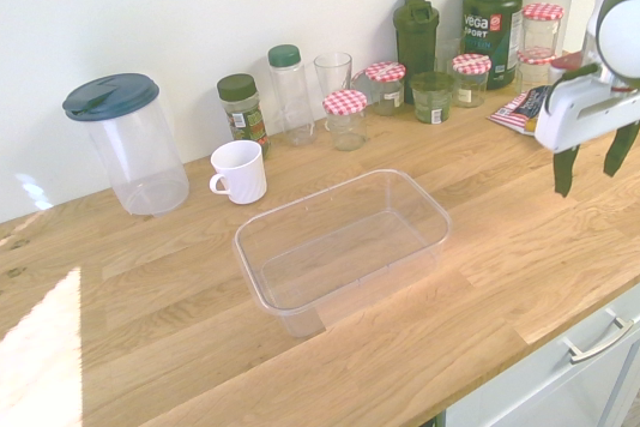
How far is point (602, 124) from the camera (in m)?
0.57
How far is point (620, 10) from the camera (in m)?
0.38
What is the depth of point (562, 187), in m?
0.63
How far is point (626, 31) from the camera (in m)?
0.38
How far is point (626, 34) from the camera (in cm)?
38.1
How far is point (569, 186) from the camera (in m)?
0.62
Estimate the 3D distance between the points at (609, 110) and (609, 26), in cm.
18.9
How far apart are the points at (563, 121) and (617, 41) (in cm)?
15.2
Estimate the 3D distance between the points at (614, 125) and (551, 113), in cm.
10.4
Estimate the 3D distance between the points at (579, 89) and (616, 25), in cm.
13.8
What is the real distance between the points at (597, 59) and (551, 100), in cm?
6.4
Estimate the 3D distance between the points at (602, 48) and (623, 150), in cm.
27.2
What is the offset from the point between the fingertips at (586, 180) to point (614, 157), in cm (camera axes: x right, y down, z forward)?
3.6, -3.1, -0.5
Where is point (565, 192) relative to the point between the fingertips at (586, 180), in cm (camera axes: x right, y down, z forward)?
-3.9, 1.5, -2.4
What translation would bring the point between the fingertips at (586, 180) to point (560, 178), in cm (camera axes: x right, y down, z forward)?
-4.8, -0.4, -3.0
